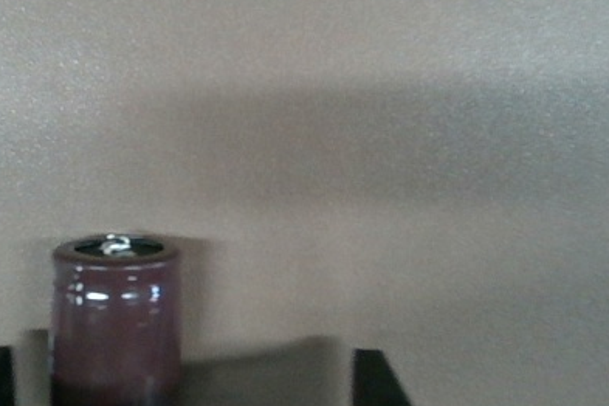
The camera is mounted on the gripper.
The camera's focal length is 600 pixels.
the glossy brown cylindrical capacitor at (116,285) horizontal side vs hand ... left
